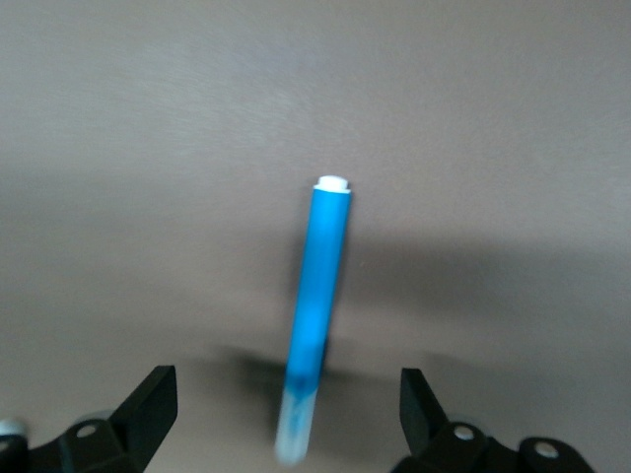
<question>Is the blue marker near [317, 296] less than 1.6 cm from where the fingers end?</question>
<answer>No.</answer>
